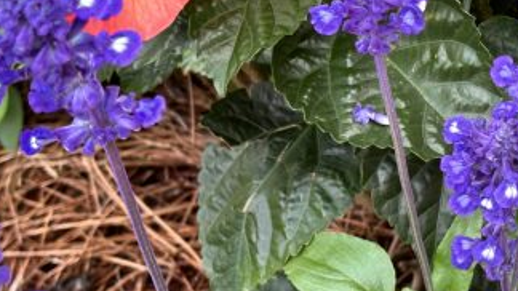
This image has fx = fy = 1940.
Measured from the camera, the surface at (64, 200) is 92.0 cm away.
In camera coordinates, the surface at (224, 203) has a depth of 77.6 cm.
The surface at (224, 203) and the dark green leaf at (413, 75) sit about 9.9 cm from each other.
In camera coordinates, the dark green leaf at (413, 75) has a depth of 74.1 cm.
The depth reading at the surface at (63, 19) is 51.9 cm.
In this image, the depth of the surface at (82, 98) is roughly 52.6 cm.
